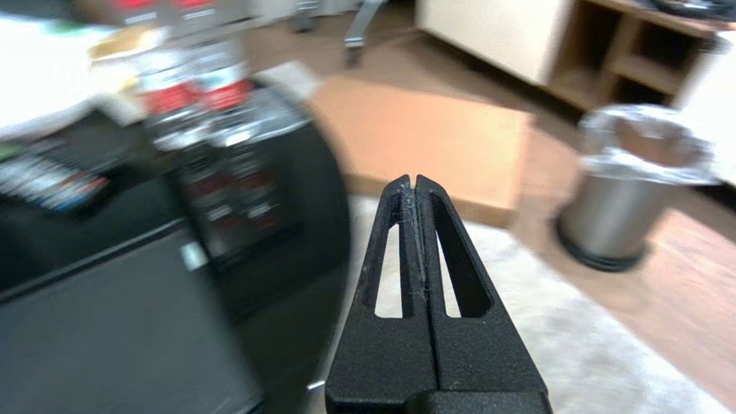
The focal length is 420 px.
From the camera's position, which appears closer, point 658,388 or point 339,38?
point 658,388

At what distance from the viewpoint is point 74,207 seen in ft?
1.694

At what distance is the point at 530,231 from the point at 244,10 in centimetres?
178.9

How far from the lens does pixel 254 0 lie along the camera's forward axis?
196.0 centimetres

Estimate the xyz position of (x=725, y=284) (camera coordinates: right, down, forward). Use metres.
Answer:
(0.815, 0.176, 0.930)

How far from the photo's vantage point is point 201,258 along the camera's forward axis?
45.6 centimetres

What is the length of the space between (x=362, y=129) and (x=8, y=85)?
0.805m

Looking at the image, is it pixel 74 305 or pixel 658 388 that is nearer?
pixel 74 305

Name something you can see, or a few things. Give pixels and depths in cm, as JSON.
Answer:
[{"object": "flat black tray", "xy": [97, 333], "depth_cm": 39.1}]

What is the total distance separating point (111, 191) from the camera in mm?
537

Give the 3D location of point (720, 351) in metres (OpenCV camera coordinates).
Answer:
(0.712, 0.293, 0.823)

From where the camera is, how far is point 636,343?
33.01 inches

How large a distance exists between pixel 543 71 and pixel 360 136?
0.628 m

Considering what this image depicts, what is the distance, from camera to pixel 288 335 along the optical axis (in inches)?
15.37

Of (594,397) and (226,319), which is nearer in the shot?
(226,319)

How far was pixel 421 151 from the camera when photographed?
1185 mm

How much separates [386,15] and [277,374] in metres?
2.015

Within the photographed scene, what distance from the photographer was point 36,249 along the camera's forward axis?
47.0 centimetres
